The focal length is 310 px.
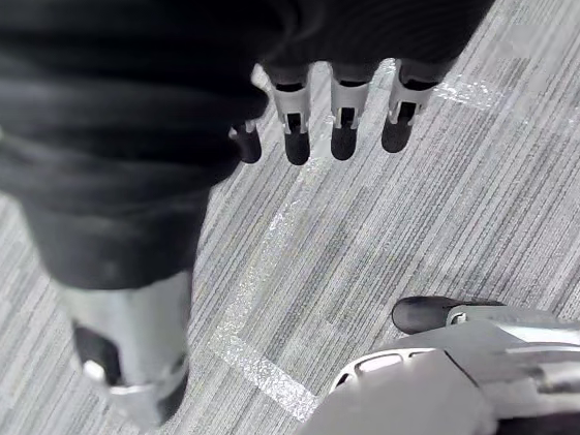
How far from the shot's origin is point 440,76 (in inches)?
4.72

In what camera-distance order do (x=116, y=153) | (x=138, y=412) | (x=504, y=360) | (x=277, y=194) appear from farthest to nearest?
(x=277, y=194) > (x=504, y=360) > (x=138, y=412) > (x=116, y=153)

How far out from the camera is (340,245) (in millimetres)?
583

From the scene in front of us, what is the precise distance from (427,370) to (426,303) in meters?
0.379

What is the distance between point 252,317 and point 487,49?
26.14 inches

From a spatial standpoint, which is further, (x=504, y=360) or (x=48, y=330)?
(x=48, y=330)

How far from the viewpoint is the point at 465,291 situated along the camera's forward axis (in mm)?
518

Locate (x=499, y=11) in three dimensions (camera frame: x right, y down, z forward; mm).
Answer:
(384, -377, 568)

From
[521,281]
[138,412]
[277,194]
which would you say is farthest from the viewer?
[277,194]

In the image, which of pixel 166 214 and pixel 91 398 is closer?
pixel 166 214

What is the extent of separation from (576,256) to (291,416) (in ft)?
1.779

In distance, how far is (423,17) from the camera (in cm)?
7.5

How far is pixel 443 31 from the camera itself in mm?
81

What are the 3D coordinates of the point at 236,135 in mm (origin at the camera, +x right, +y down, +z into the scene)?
(-29, -44, 170)

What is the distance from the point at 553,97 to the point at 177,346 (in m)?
0.694

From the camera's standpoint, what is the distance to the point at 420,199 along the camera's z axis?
558mm

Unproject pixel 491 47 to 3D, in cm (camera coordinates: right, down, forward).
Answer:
(36.5, -30.9, 56.4)

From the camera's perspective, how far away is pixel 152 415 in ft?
0.259

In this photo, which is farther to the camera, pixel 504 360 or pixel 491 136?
pixel 491 136

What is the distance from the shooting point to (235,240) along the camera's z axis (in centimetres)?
65.1

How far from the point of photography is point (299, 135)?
7.72 inches

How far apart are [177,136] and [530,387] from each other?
7.75 inches

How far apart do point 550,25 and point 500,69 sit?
11.3 centimetres
